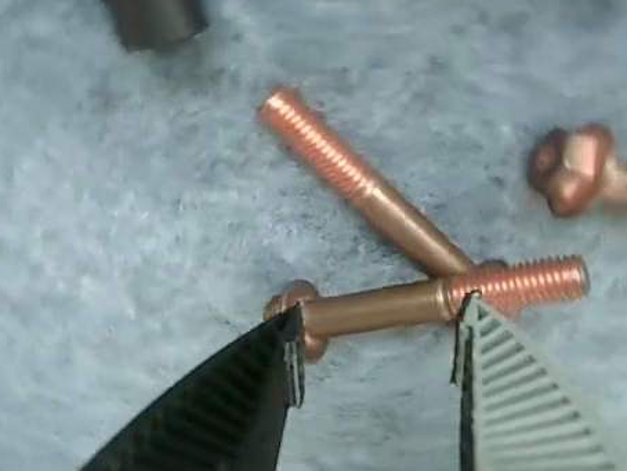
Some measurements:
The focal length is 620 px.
Please tell me the depth of the spot at column 227, row 395 as seen from the camera. Report lengths in centimeters.

It's 10.4 cm away.

Please tell me the depth of the copper-coloured threaded metal bolt near column 408, row 301 as seen from the camera. Report lengths in centimeters.

It's 15.0 cm away.

Please tell me the depth of the spot at column 211, row 279 as seen from the camera. Report lengths in centimeters.

It's 16.7 cm away.

Please tell me the depth of the spot at column 31, row 419 as seen from the camera. Report lengths in centimeters.

It's 20.3 cm away.

Please tell me the depth of the spot at column 221, row 98 as seen from the camera. Report lengths in centimeters.

It's 14.3 cm away.

Please tell me the depth of the spot at column 554, row 20 as seen from the camera. Report lengths in centimeters.

It's 12.4 cm away.

Give me the depth of the spot at column 216, row 13. Report lengths in centimeters.

Around 13.5 cm.

